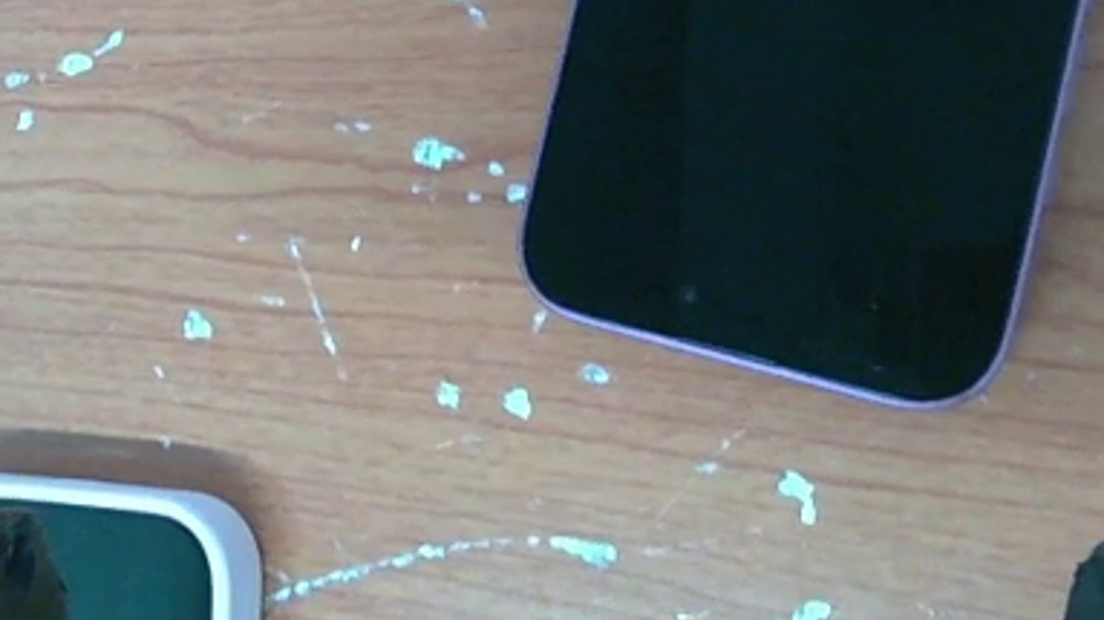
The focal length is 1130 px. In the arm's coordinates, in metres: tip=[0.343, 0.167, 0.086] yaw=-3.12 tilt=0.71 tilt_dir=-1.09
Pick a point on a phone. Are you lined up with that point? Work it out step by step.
Phone: pixel (822, 47)
Where the gripper would land, going straight down: (757, 473)
Offset right in the picture: about 0.013 m
Offset up in the picture: about 0.061 m
Picture right, in the arm's axes = (cos(yaw), sin(yaw)) = (cos(-3.12), sin(-3.12)) = (-1.000, -0.022)
Picture up, in the arm's axes = (-sin(yaw), cos(yaw)) = (0.022, -1.000)
Move = offset right * picture right + offset up * picture up = 0.013 * (-1.000, -0.022) + 0.061 * (0.022, -1.000) = (-0.012, -0.061) m
New position = tip + move = (0.343, 0.167) + (-0.012, -0.061) = (0.331, 0.106) m
Length of the move = sqrt((-0.012)^2 + (-0.061)^2) = 0.062 m
Lined up (within 0.02 m)? 0.062 >= 0.02, so no
